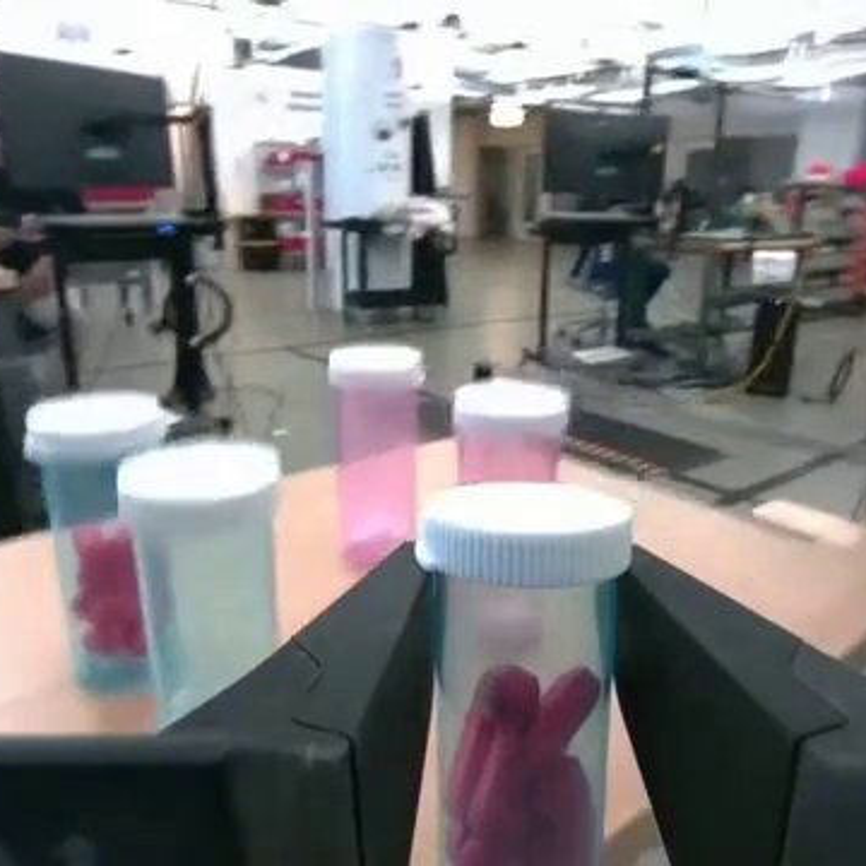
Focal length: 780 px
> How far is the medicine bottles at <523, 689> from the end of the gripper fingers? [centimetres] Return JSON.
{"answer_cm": 2.1}
